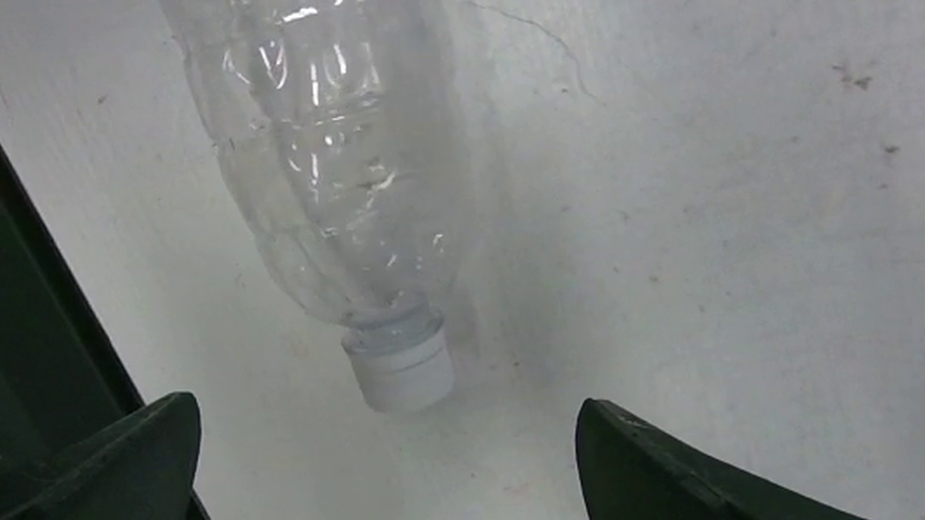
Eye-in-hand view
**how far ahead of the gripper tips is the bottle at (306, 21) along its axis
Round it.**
5 in

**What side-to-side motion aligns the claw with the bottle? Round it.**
1 in left

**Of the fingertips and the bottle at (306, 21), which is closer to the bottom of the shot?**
the fingertips

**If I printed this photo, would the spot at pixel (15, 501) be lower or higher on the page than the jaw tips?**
lower

